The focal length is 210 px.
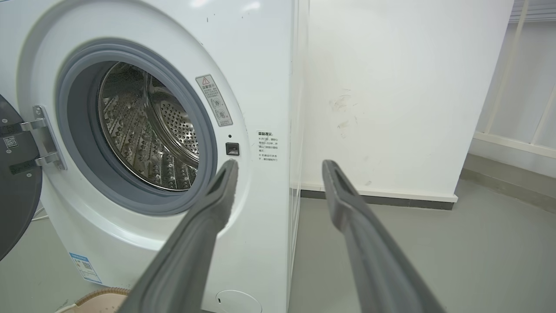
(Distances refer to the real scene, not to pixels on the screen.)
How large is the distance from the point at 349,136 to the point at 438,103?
0.346m

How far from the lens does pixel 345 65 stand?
0.814m

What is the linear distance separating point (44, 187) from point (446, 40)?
124.3 cm

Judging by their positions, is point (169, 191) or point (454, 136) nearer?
point (169, 191)

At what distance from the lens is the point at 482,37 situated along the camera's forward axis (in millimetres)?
683

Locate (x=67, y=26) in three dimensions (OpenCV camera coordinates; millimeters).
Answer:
(-344, -211, 330)

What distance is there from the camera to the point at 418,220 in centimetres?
87.8

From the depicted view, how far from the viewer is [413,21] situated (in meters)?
0.710

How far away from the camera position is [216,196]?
84mm

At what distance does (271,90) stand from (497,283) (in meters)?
0.883

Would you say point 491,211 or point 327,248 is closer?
point 327,248

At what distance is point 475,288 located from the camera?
0.592 metres

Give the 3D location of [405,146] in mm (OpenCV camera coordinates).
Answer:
(533, -35, 877)

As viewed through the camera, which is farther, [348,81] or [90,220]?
[348,81]

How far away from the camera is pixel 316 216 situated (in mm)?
932

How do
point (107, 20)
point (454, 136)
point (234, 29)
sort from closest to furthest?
point (234, 29), point (107, 20), point (454, 136)

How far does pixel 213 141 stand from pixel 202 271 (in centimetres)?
31.7

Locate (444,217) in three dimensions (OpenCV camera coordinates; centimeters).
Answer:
(71.3, 26.8, 88.4)

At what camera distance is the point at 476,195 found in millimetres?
1026

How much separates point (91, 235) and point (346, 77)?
936mm

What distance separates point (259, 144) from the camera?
329 mm

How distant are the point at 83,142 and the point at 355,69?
2.823 ft

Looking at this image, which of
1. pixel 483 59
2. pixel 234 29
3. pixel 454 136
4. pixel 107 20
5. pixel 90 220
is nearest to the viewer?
pixel 234 29
